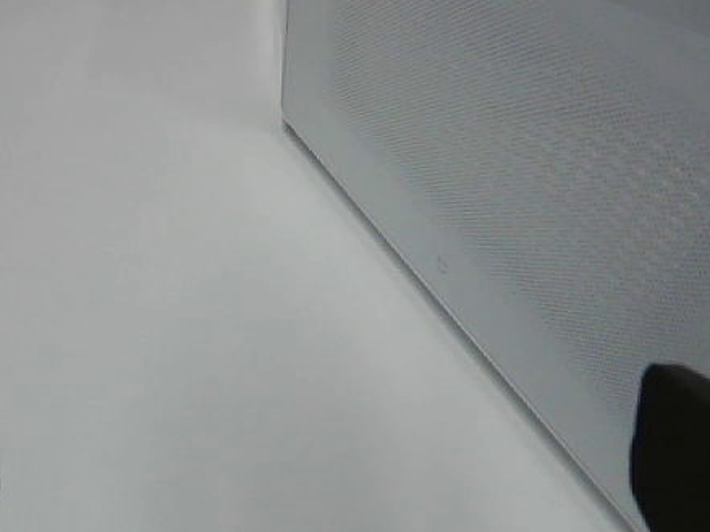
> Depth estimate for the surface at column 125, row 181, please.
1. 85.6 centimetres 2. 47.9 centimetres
2
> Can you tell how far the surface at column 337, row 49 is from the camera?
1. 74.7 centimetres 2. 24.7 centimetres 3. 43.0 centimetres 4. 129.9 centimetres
3
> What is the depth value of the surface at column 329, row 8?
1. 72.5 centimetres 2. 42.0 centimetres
2
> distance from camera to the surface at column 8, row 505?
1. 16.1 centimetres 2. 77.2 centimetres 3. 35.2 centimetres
3
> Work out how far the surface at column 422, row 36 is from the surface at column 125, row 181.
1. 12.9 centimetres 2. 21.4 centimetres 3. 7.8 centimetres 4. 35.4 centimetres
2
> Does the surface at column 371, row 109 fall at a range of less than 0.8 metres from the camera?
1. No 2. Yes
2
